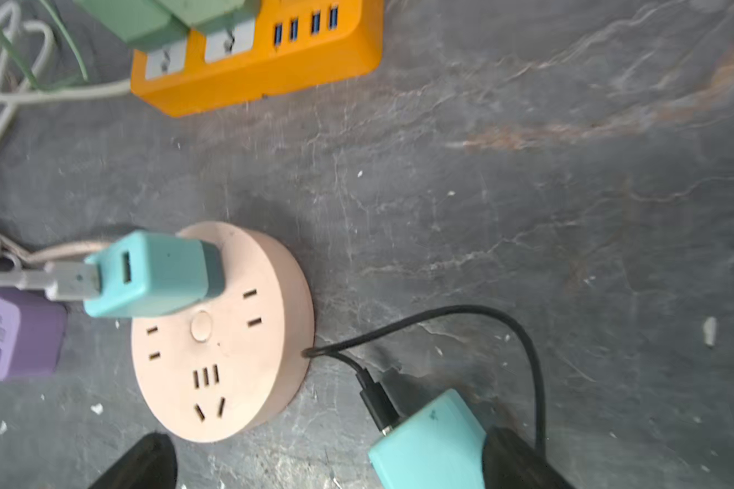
Input: Scanning the photo from top to bottom, do you reach the round hub at (x=245, y=378) after the charger at (x=152, y=275)?
Options: yes | no
Output: yes
Input: If this photo were printed on thin paper and viewed from the printed side, on which side would the charger at (x=152, y=275) be: left or right?
Options: left | right
Output: left
Input: Which sideways error, right or left from the camera's view, does the gripper have when the charger at (x=152, y=275) is the reference?
Options: right | left
Output: right
